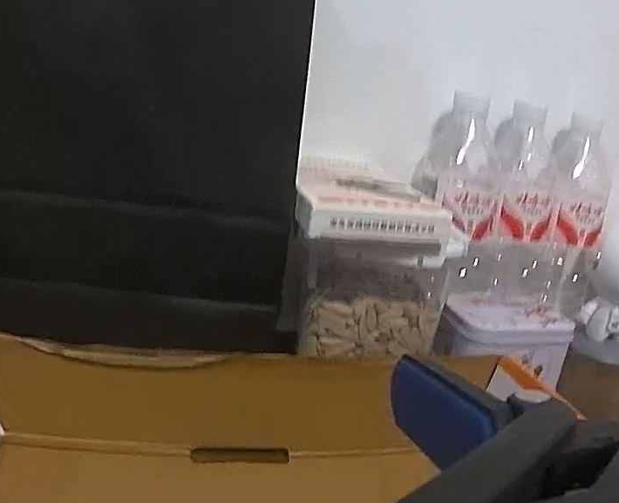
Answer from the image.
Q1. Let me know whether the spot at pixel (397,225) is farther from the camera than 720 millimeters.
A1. No.

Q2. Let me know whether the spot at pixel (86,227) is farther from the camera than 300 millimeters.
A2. Yes.

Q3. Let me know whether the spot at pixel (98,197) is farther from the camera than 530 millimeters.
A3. No.

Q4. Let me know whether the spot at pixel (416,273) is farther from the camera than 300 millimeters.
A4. Yes.

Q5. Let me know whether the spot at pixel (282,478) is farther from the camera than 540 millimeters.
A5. No.

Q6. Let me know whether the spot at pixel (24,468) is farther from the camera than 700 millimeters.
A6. No.

